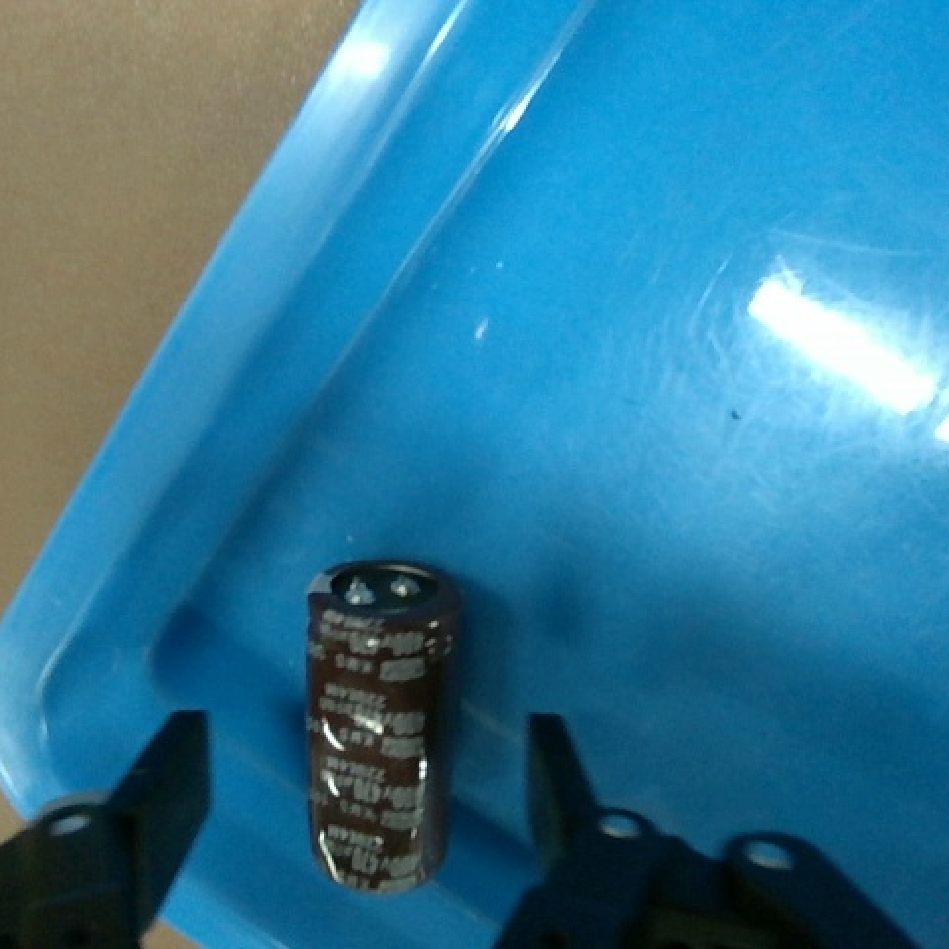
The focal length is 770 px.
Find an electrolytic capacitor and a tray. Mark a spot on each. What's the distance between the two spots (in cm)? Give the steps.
Electrolytic capacitor: pixel (378, 734), depth ≈ 14.4 cm
Tray: pixel (724, 497), depth ≈ 14.9 cm
Offset across the image ≈ 8.1 cm
Depth offset = 14.9 - 14.4 = 0.5 cm
Distance = sqrt(offset across the image^2 + depth offset^2) = sqrt(8.1^2 + 0.5^2) = 8.1 cm
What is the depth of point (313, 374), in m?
0.145
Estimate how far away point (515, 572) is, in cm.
15.8
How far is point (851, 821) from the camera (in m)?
0.164
